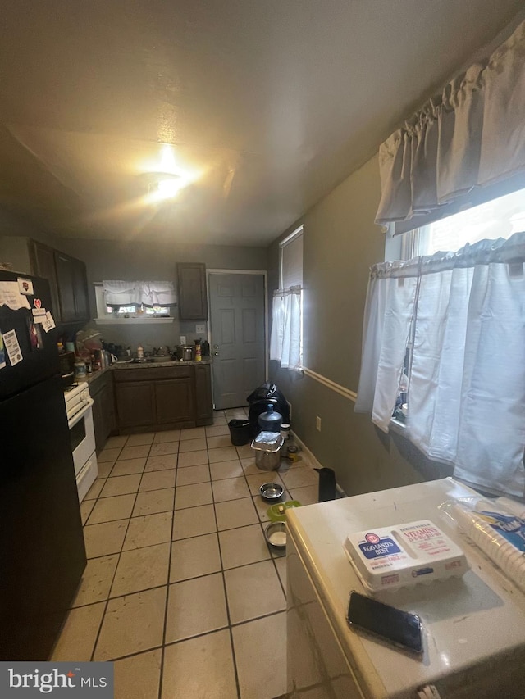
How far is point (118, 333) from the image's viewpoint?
3.67 meters

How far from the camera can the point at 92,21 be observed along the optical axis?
86cm

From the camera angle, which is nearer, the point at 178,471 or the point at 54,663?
the point at 54,663

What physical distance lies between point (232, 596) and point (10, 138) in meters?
2.68

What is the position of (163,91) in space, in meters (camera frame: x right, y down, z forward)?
(-0.41, -1.08, 1.14)

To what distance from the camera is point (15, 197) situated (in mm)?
2166

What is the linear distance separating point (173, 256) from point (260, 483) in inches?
119

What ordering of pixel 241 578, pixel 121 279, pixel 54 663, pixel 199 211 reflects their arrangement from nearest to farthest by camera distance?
pixel 54 663 < pixel 241 578 < pixel 199 211 < pixel 121 279

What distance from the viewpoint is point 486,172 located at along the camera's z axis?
918 millimetres

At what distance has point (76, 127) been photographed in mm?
1355

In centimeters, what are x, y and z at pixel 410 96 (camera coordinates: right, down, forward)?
(64, -110, 119)

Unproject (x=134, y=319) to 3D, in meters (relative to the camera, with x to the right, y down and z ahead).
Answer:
(-1.72, -0.40, 3.68)

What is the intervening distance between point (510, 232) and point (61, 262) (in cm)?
346

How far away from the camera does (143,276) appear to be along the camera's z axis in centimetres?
369

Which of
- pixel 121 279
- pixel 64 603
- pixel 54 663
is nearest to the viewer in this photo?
pixel 54 663

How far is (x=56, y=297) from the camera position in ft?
8.67

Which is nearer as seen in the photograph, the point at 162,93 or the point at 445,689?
the point at 445,689

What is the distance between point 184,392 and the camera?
11.2 feet

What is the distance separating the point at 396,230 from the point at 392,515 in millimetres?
1390

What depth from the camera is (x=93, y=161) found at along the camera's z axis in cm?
167

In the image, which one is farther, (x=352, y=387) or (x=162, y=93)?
(x=352, y=387)

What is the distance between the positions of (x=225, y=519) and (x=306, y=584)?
142 centimetres

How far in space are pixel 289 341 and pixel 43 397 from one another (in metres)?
2.16
